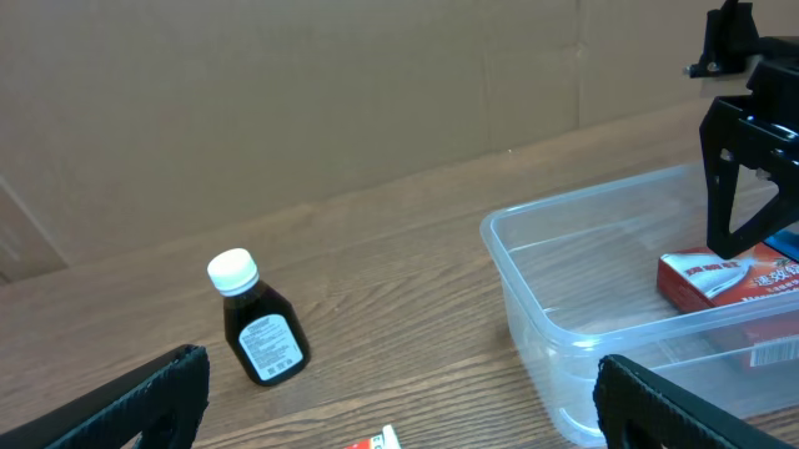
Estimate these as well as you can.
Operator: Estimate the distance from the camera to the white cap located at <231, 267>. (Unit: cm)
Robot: 27.6
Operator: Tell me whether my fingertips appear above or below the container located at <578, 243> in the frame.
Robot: Below.
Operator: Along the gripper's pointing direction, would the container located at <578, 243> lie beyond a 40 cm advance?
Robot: No.
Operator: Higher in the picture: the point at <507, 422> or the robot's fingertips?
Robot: The robot's fingertips.
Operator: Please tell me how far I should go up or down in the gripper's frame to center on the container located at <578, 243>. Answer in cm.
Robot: 7.6 down
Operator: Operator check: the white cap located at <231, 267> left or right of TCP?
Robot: left
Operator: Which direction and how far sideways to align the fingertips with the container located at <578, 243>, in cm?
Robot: 13.6 right
